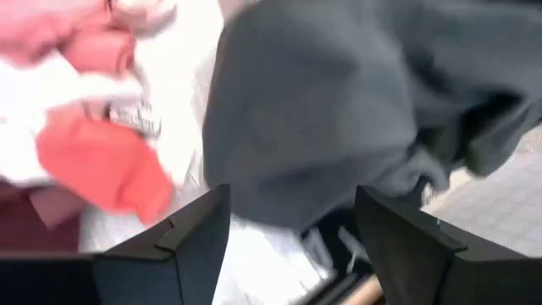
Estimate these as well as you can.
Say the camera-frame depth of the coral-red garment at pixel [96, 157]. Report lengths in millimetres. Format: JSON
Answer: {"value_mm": 242}
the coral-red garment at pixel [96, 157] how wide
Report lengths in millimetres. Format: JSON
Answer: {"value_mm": 75}
